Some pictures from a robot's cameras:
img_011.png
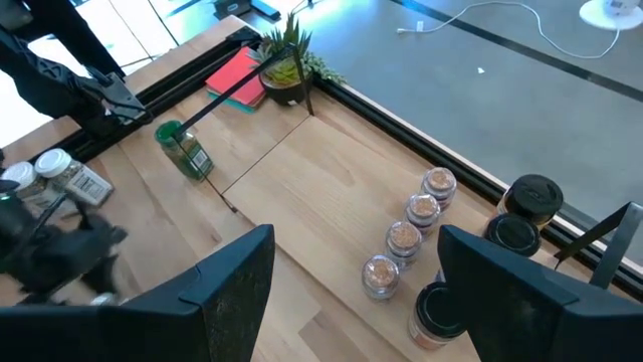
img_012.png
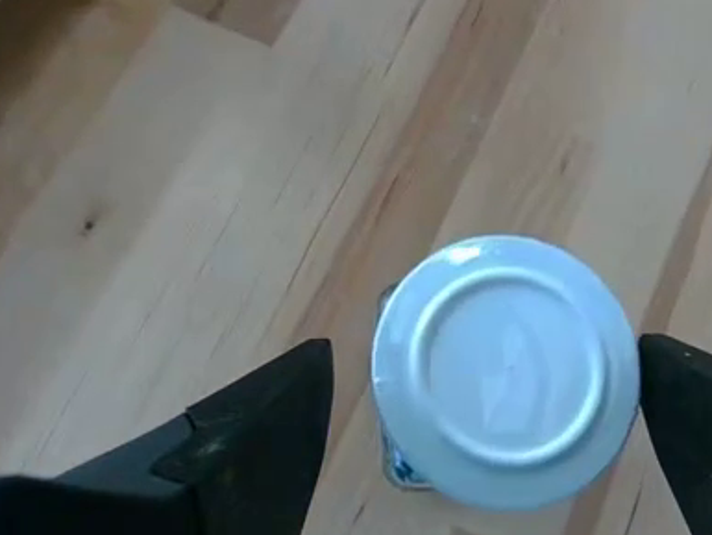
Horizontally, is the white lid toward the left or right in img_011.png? left
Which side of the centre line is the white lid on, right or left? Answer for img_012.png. right
